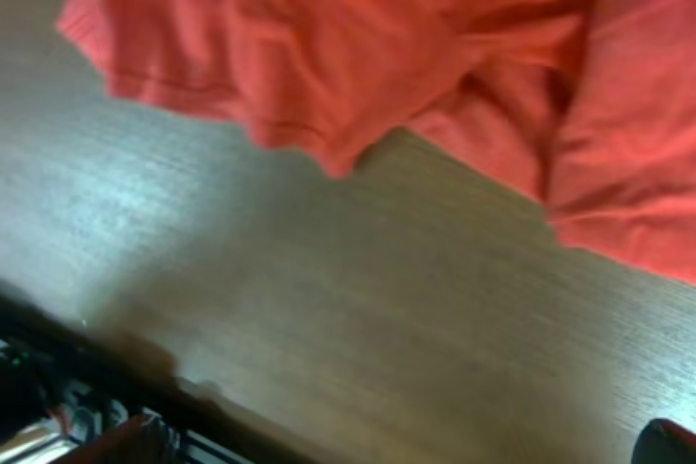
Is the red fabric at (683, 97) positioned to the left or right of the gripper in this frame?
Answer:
Going by the photo, right.
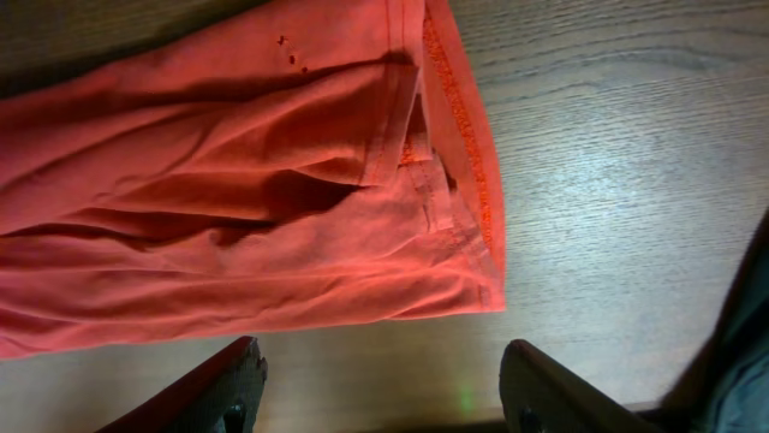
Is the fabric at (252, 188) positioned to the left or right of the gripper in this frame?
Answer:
Going by the photo, left.
